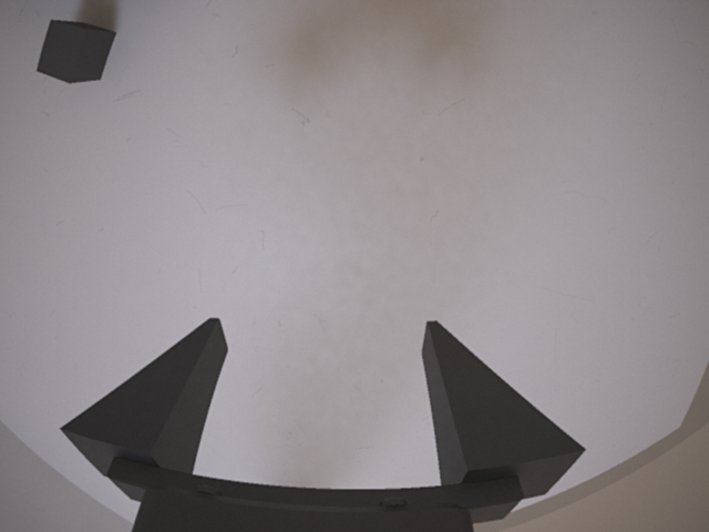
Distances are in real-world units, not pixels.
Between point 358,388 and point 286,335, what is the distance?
0.081 m

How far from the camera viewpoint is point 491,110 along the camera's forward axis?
0.608 feet

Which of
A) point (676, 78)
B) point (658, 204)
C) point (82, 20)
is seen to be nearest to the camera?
point (82, 20)

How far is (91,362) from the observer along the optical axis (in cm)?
27.7

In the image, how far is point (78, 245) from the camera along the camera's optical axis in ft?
0.713

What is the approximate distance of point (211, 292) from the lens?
0.786 feet

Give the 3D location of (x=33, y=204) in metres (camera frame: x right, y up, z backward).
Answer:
(-0.251, 0.048, -0.198)

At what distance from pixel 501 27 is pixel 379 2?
0.071 meters

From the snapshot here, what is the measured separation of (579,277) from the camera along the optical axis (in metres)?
0.244

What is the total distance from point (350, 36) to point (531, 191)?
0.478 ft

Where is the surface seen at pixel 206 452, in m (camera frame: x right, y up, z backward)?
(-0.167, -0.211, -0.344)

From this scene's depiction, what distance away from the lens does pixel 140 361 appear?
0.274m

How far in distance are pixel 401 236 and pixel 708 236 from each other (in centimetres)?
31.9

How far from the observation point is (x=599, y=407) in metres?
0.336

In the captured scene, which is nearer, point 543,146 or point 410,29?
point 410,29

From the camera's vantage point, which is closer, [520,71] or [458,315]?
[520,71]

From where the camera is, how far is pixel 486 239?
22.6 cm
